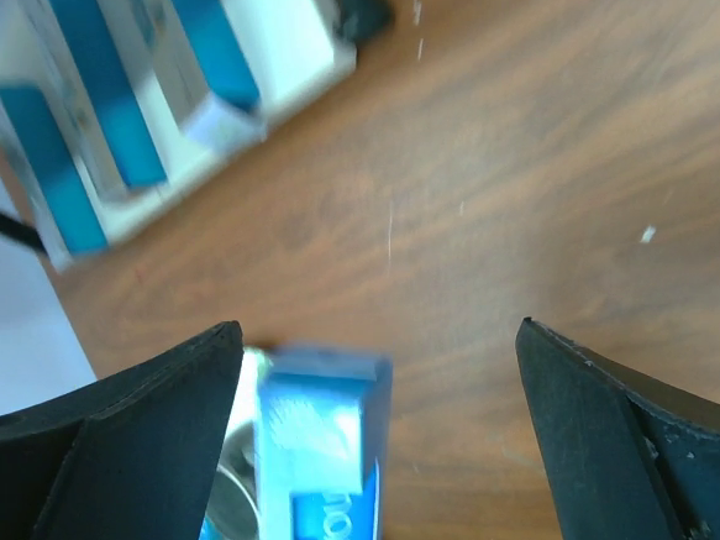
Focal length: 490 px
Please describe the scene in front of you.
A brown surface with a wood-grain pattern and a few pale marks fills most of the view. A white object with blue strips is at the upper left, and a blue box-like item is near the bottom. Dark gripper jaws reach in from the lower left and lower right.

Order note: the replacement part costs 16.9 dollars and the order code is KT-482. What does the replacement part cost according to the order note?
The replacement part costs 16.9 dollars.

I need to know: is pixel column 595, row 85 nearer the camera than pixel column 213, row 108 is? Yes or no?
Yes.

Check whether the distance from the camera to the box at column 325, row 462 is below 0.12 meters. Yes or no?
No.

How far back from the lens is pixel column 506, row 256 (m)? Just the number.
0.292

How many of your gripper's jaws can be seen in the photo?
Two jaws

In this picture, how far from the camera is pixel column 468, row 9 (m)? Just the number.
0.263

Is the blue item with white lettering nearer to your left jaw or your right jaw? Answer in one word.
Left

